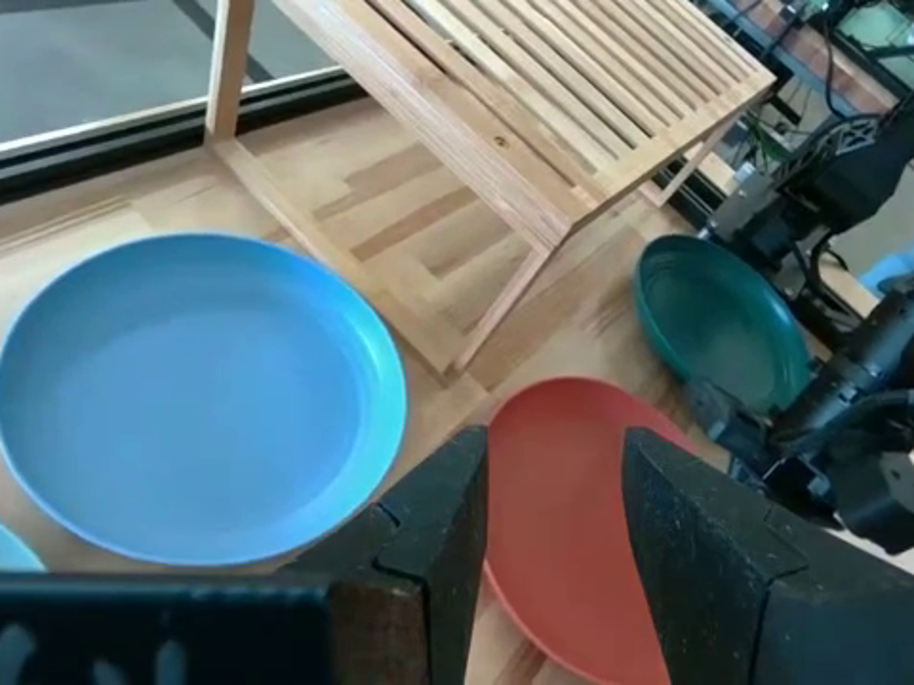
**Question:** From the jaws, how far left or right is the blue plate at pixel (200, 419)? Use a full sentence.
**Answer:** The TCP must translate sideways to align with the blue plate, by 18.1cm to the left.

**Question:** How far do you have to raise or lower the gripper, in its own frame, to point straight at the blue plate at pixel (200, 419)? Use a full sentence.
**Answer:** The gripper's vertical error to the blue plate at pixel (200, 419), expressed in its own frame, is 9.8cm down.

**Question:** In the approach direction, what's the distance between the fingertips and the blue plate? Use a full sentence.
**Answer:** Depth-wise, along the approach, the blue plate lies in front of the fingers by 20.8cm.

